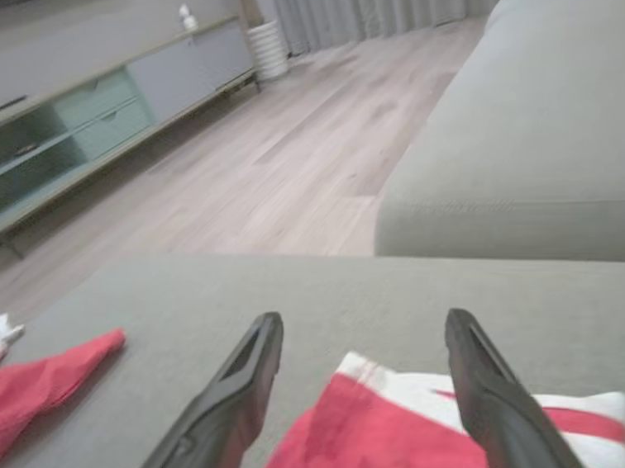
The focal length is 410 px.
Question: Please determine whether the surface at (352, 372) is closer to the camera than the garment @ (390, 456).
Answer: No.

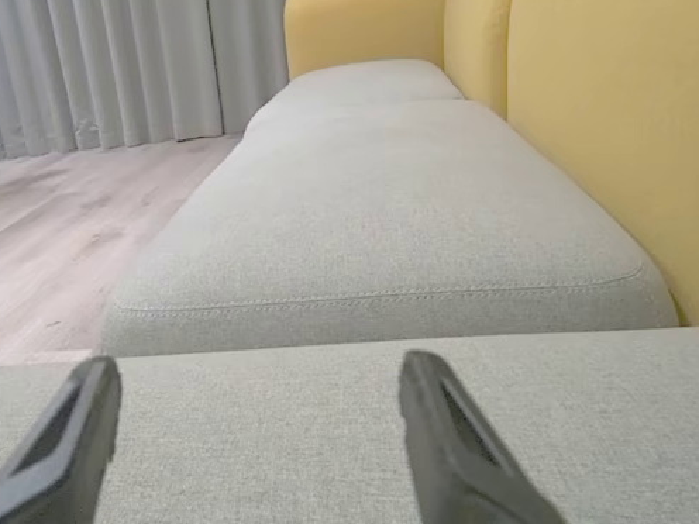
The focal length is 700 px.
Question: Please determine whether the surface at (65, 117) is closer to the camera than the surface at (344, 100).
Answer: No.

